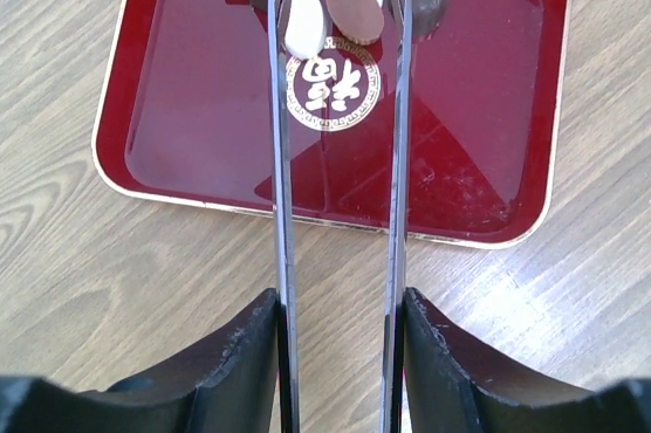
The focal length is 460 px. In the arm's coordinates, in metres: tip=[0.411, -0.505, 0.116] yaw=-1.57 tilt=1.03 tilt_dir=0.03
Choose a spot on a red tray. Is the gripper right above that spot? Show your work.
Red tray: pixel (182, 126)
Where the gripper would land: (350, 303)
Offset right in the picture ≈ -0.091 m
Offset up in the picture ≈ 0.095 m
Picture right, in the arm's axes = (cos(yaw), sin(yaw)) = (cos(-1.57), sin(-1.57)) = (0.001, -1.000)
Picture up, in the arm's axes = (-sin(yaw), cos(yaw)) = (1.000, 0.001)
Move = offset right × picture right + offset up × picture up = -0.091 × (0.001, -1.000) + 0.095 × (1.000, 0.001) = (0.095, 0.091) m
Target = tip + move = (0.411, -0.505) + (0.095, 0.091) = (0.506, -0.414) m
Length of the move = √(0.095² + 0.091²) = 0.132 m
Lined up (within 0.02 m)? 0.132 ≥ 0.02, so no
